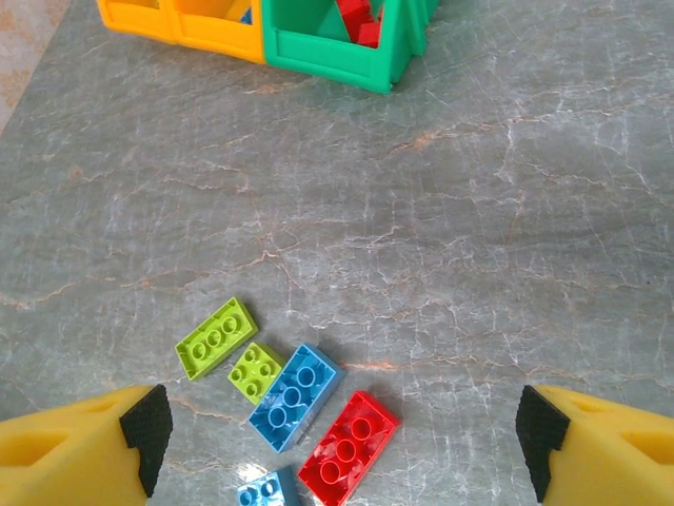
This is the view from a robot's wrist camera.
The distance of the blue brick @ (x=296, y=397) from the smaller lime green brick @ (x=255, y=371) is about 1.4 inches.
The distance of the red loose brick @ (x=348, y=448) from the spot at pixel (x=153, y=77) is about 16.7 inches.
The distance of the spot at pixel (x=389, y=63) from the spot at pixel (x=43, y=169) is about 16.5 inches.
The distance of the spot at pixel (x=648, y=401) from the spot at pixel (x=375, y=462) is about 6.2 inches.
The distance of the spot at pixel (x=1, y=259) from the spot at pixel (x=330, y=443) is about 16.9 inches.
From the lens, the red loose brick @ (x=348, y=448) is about 10.0 inches away.
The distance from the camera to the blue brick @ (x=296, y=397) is 10.8 inches.
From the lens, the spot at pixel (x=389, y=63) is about 11.5 inches away.
